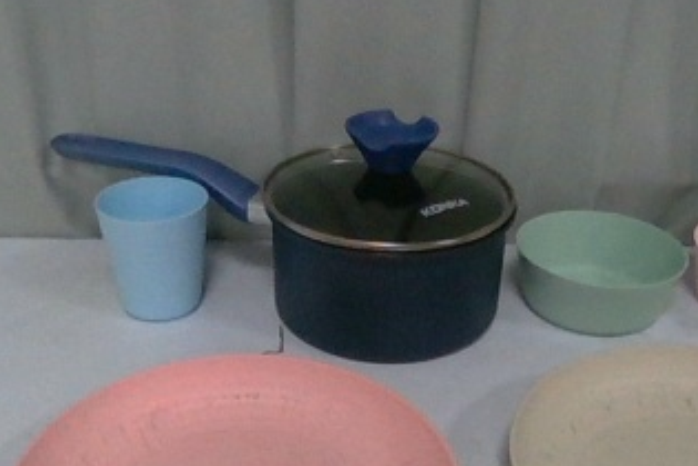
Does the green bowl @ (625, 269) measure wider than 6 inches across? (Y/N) N
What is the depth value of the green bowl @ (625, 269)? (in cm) 66.3 centimeters
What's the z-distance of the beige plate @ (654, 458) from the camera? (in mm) 490 millimeters
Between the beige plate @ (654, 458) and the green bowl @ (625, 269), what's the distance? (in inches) 8.3 inches
